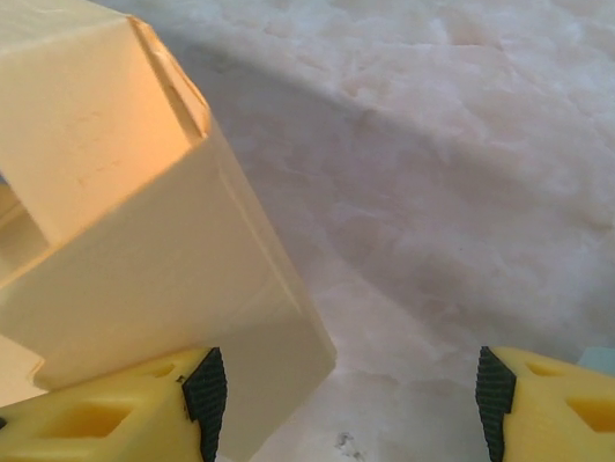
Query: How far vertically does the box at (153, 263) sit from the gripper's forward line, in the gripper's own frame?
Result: 2.6 centimetres up
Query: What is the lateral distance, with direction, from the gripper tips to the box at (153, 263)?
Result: 3.6 centimetres to the left
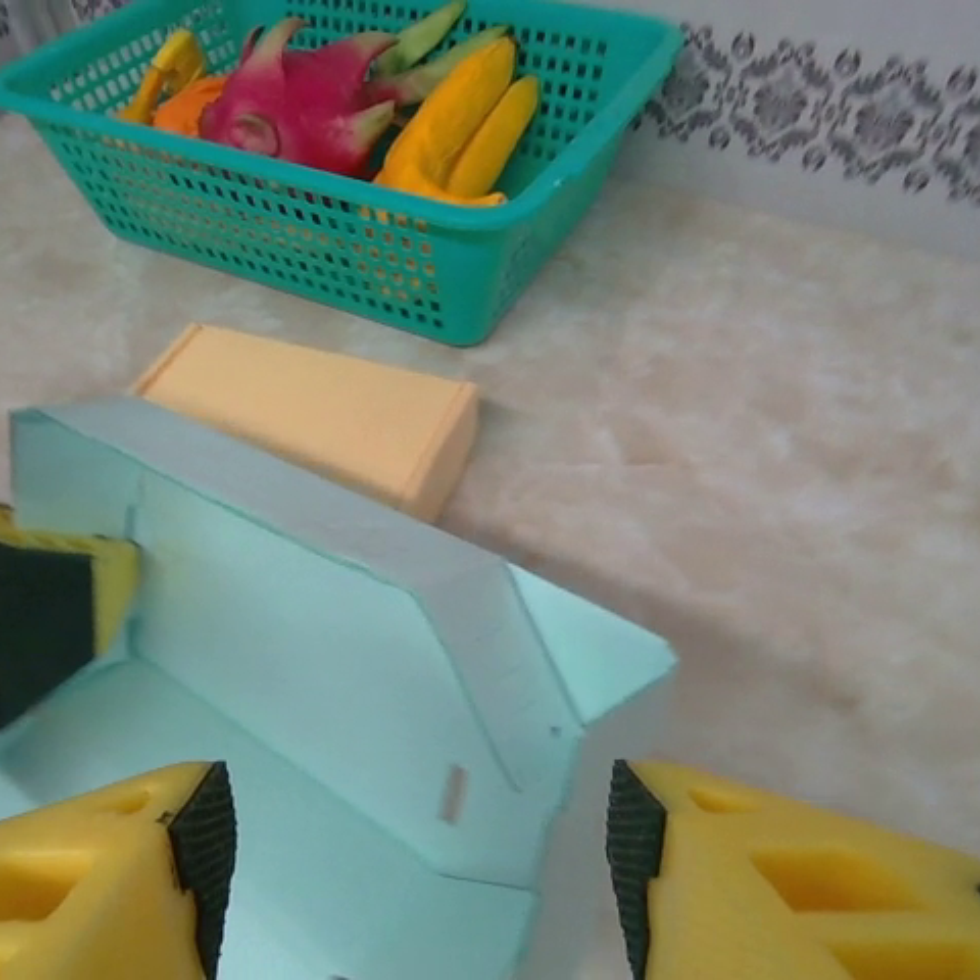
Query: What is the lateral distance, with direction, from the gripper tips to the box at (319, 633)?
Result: 2.9 centimetres to the left
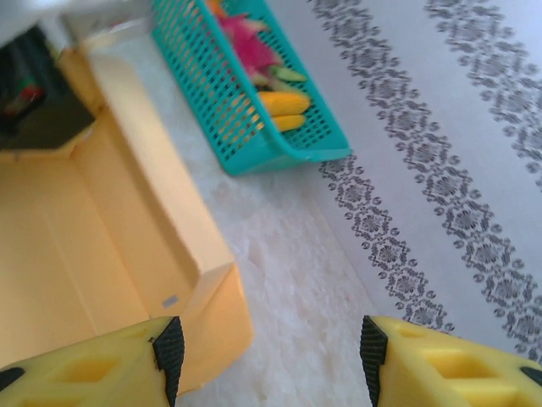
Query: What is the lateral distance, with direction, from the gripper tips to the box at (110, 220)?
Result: 11.8 centimetres to the left
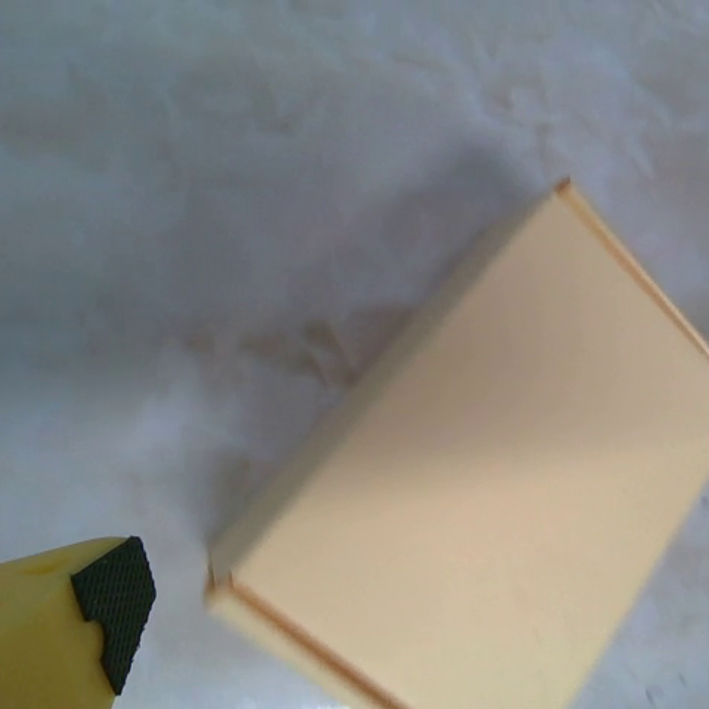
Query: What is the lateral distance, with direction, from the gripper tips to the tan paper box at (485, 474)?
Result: 1.4 centimetres to the right
